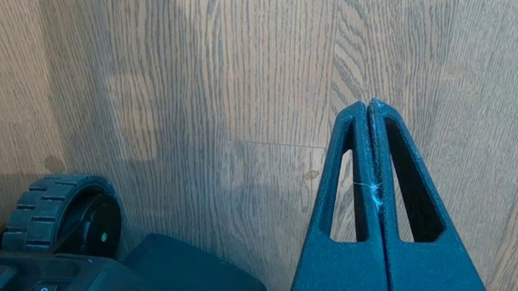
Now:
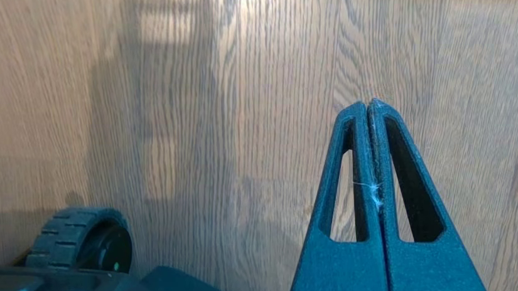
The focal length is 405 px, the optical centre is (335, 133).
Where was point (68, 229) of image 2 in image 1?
[45, 203]
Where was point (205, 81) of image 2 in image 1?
[185, 34]
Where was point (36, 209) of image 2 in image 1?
[15, 174]
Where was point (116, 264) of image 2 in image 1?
[104, 235]
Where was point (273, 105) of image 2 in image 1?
[265, 62]
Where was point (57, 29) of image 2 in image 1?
out of view
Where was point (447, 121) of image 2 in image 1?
[464, 81]
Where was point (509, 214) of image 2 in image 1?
out of view
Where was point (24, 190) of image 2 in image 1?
out of view
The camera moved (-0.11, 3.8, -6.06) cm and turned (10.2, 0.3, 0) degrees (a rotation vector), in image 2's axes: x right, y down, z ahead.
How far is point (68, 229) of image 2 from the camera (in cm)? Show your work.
In image 1: (45, 203)
Lens distortion: small
Without the rotation = (45, 203) rotated by (-10.2, -0.3, 0) degrees = (28, 281)
Disparity in y = 281 - 229 = 52 px
Pixels from centre = 281 - 133 = 148 px
Depth = (focal length × move down - pixels from centre × move ahead) / disparity = (405 × 3.8 - 148 × (-6.06)) / 52 = (1539 - (-896.88)) / 52 = 2435.88 / 52 = 46.8 cm
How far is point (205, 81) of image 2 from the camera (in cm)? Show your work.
In image 1: (185, 34)
Lens distortion: small
Without the rotation = (185, 34) rotated by (-10.2, -0.3, 0) degrees = (187, 108)
Disparity in y = 108 - 81 = 27 px
Pixels from centre = 108 - 133 = -25 px
Depth = (focal length × move down - pixels from centre × move ahead) / disparity = (405 × 3.8 - (-25) × (-6.06)) / 27 = (1539 - 151.5) / 27 = 1387.5 / 27 = 51.4 cm
